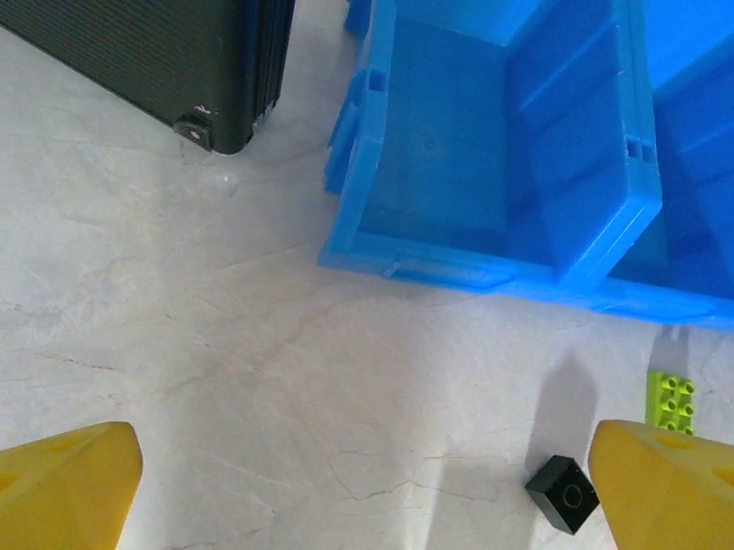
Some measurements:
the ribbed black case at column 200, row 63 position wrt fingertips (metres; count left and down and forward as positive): [0.072, -0.070, 0.152]
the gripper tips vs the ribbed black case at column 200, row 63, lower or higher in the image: lower
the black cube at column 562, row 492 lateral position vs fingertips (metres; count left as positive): -0.124
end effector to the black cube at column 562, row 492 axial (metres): 0.121
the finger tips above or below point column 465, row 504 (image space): above
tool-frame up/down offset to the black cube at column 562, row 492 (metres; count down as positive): 0.168
